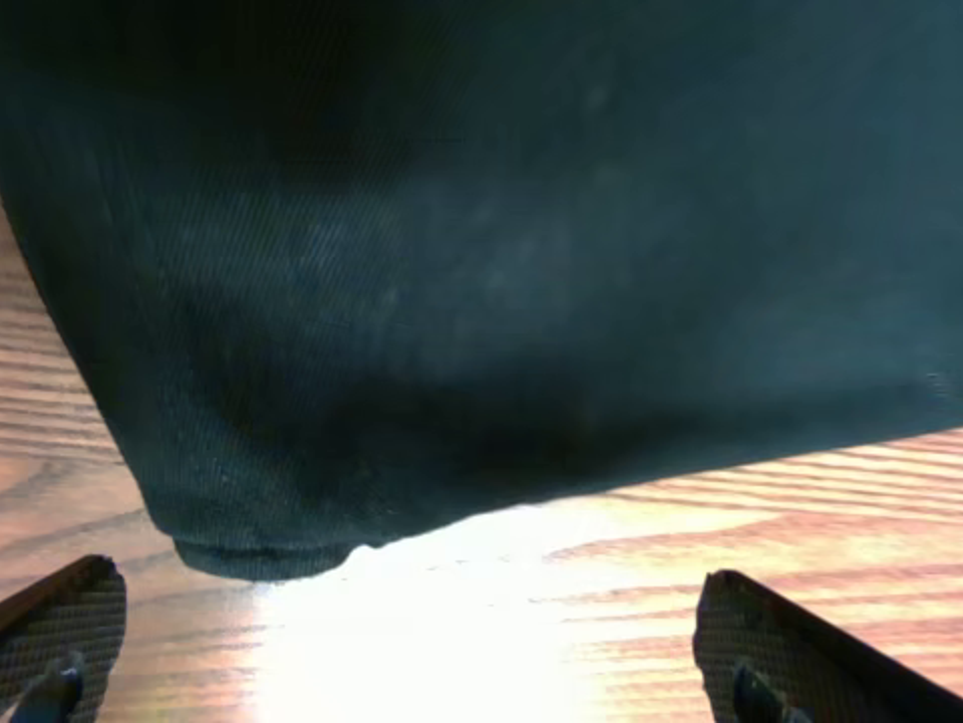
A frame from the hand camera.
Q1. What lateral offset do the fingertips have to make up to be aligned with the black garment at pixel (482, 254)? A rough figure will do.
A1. About 1 cm to the right, I think.

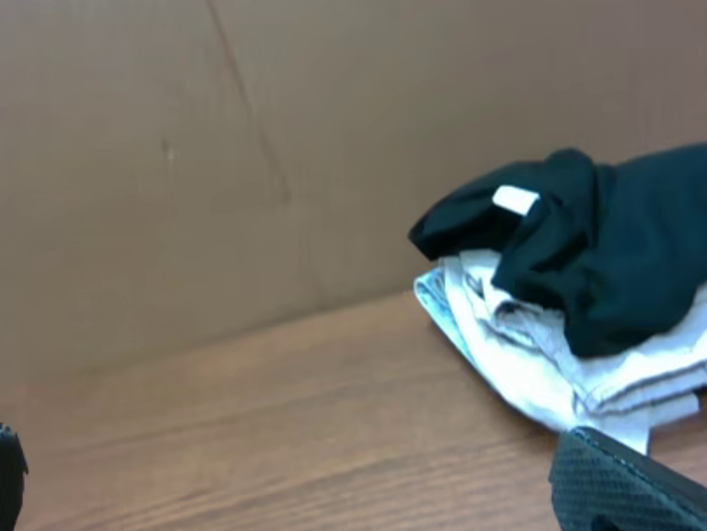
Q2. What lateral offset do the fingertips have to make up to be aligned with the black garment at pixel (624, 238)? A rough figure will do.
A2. About 23 cm to the right, I think.

